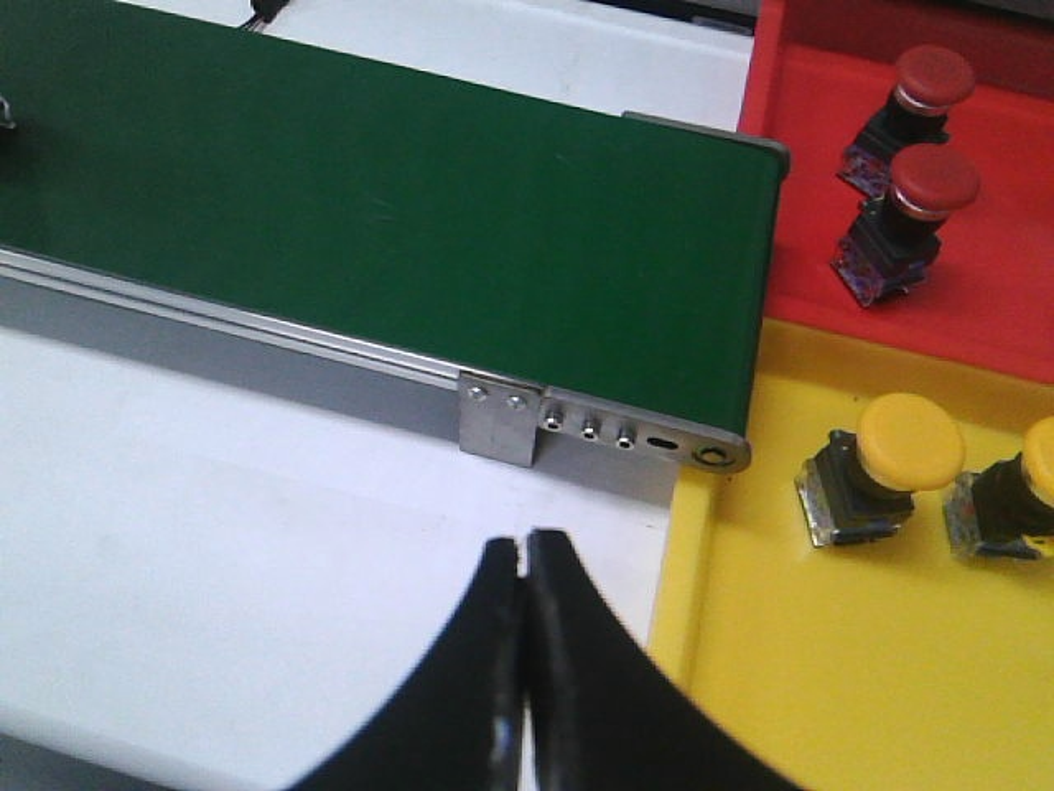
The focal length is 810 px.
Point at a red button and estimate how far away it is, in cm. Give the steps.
Position in the image: (934, 74)
Edge pixels: (898, 75), (974, 75)
Size in the image = 974 - 898 = 76 px
True size ≈ 3.5 cm
Distance from the camera = focal length · true size / size in the image = 810 · 3.5 / 76 = 37.3 cm
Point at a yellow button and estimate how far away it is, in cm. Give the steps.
Position in the image: (909, 440)
Edge pixels: (858, 442), (962, 442)
Size in the image = 962 - 858 = 104 px
True size ≈ 3.6 cm
Distance from the camera = focal length · true size / size in the image = 810 · 3.6 / 104 = 28.0 cm
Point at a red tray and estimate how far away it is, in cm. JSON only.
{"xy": [825, 53], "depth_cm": 50.2}
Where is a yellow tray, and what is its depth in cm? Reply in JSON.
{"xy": [886, 666], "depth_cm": 32.1}
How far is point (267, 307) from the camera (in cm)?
31.2
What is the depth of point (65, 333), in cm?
38.4
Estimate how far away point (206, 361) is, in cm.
38.0
